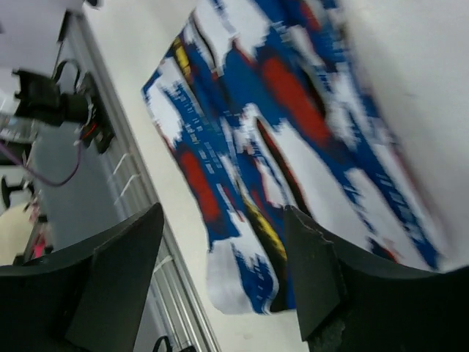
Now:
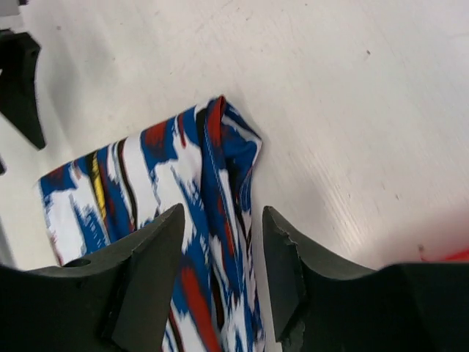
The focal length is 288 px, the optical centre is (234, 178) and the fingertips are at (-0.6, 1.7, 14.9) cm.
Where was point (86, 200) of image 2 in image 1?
[172, 79]
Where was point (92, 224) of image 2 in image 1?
[181, 95]
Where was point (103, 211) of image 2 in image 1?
[189, 75]
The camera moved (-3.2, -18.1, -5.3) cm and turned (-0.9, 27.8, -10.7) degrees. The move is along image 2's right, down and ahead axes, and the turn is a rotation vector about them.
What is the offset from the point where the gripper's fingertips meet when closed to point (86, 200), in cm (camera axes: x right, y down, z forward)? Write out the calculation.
Match in image 1: (172, 79)
Lens distortion: small
With the camera's turn undone = (172, 79) rotated by (0.9, -27.8, 10.7) degrees = (22, 20)
Shift in y = 20 - 200 = -180 px
Pixels from centre = 20 - 178 = -158 px
Depth = (focal length * move down - pixels from centre * move ahead) / shift = (288 * (-18.1) - (-158) * (-5.3)) / (-180) = (-5212.8 - 837.4) / (-180) = -6050.2 / (-180) = 33.6 cm
Right of the camera: about -17.5 cm
Down from the camera: about 2.6 cm
Offset = (right, down, depth) - fingertips = (-17.5, 2.6, 33.6) - (-0.6, 1.7, 14.9) = (-16.9, 0.9, 18.7) cm
Would closing now pinch that exact spot? no
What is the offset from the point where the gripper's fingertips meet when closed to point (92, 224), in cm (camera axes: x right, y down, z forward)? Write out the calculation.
Match in image 1: (181, 95)
Lens distortion: small
With the camera's turn undone = (181, 95) rotated by (0.9, -27.8, 10.7) degrees = (31, 44)
Shift in y = 44 - 224 = -180 px
Pixels from centre = 44 - 178 = -134 px
Depth = (focal length * move down - pixels from centre * move ahead) / shift = (288 * (-18.1) - (-134) * (-5.3)) / (-180) = (-5212.8 - 710.2) / (-180) = -5923 / (-180) = 32.9 cm
Right of the camera: about -16.4 cm
Down from the camera: about 5.3 cm
Offset = (right, down, depth) - fingertips = (-16.4, 5.3, 32.9) - (-0.6, 1.7, 14.9) = (-15.8, 3.6, 18.0) cm
Would closing now pinch that exact spot? no
